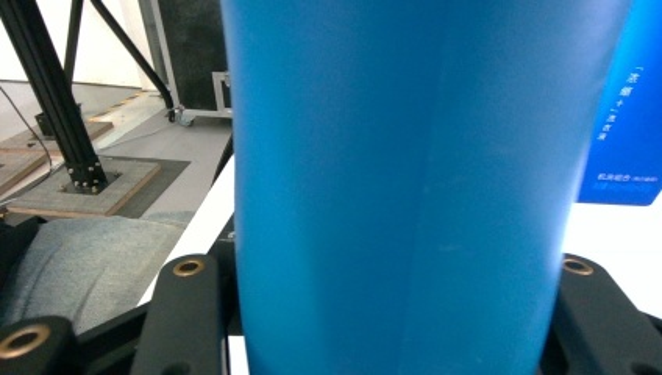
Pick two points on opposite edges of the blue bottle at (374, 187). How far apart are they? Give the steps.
True span ≈ 5.6 cm
Edges: (236, 187), (576, 187)
Apparent span = 576 − 236 = 340 px
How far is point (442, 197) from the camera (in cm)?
4.6
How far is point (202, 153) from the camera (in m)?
1.67
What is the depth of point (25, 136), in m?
1.74
